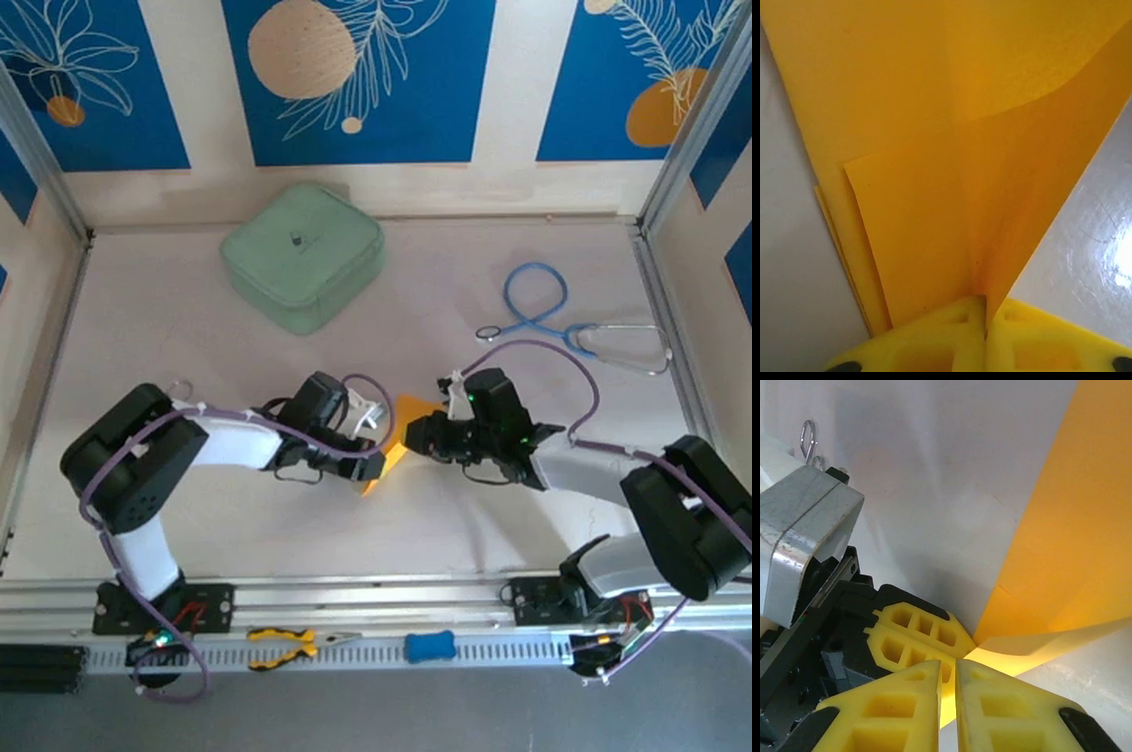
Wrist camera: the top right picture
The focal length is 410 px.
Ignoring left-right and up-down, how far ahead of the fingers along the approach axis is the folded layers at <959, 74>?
0.026 metres.

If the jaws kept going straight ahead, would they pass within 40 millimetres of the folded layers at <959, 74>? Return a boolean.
False

